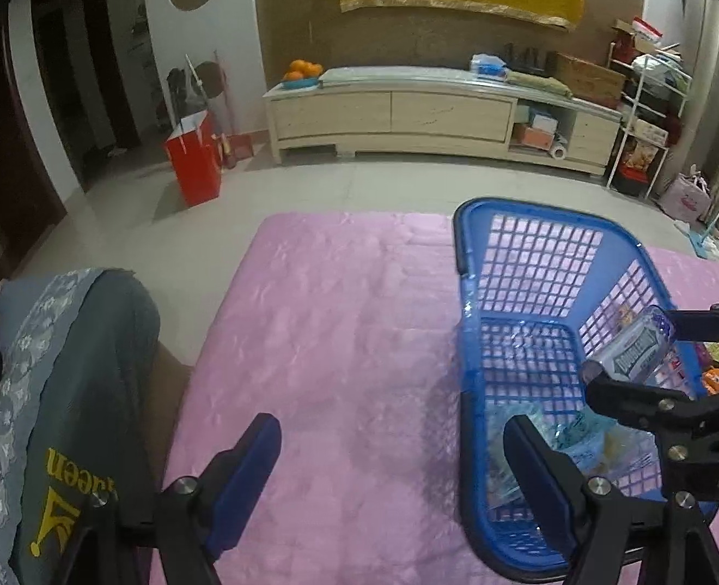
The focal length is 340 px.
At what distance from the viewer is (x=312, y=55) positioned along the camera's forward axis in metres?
1.438

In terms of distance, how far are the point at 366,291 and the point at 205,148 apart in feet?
4.214

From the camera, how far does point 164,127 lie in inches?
94.87

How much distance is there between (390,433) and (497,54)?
183.1cm

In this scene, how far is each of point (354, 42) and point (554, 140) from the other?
1113 mm

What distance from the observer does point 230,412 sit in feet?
0.923

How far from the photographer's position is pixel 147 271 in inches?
44.77

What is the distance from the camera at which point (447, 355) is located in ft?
1.004

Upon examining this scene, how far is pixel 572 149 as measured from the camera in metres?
1.297

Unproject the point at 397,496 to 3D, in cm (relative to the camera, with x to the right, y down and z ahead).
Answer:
(2.7, 15.7, 22.2)

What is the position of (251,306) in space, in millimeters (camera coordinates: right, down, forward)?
(-123, 14, 367)

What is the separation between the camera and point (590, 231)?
244mm

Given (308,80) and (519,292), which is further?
(308,80)

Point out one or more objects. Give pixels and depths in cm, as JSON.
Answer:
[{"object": "pink tablecloth", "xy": [342, 353], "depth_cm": 31.7}, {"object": "long low cabinet", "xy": [439, 119], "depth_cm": 132.6}, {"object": "gum pack", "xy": [632, 347], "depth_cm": 12.2}, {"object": "basket", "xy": [465, 396], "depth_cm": 15.0}, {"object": "red bag", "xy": [193, 164], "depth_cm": 125.8}]

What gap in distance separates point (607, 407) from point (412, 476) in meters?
0.170

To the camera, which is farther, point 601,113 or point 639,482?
point 601,113

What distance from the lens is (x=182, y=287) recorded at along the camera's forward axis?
1050mm

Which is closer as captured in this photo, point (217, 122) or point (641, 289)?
point (641, 289)
